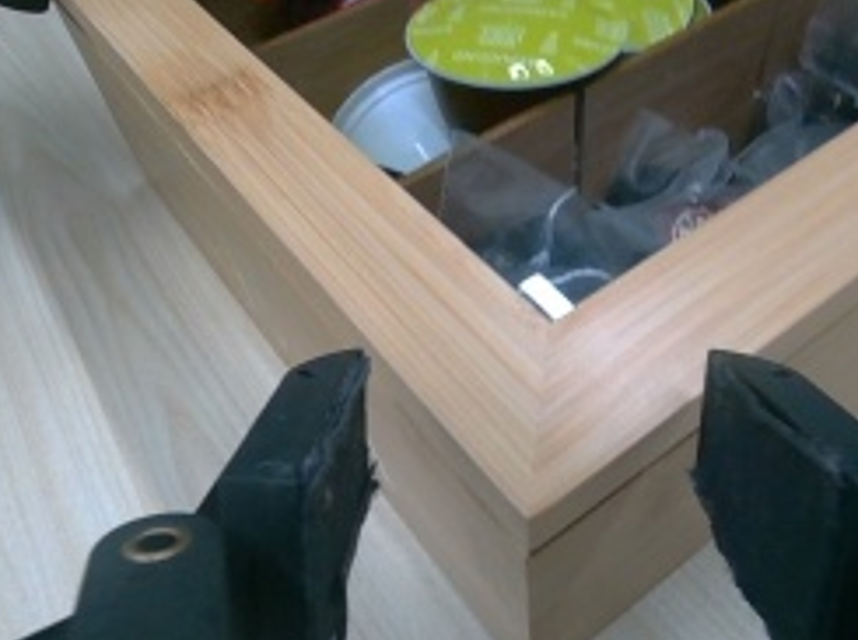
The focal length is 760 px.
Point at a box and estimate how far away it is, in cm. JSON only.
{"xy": [534, 410], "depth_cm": 10.7}
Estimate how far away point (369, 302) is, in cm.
12.1
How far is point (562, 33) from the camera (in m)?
0.177
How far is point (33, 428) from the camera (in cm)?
22.1
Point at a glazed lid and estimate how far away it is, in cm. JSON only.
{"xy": [509, 33], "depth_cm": 17.8}
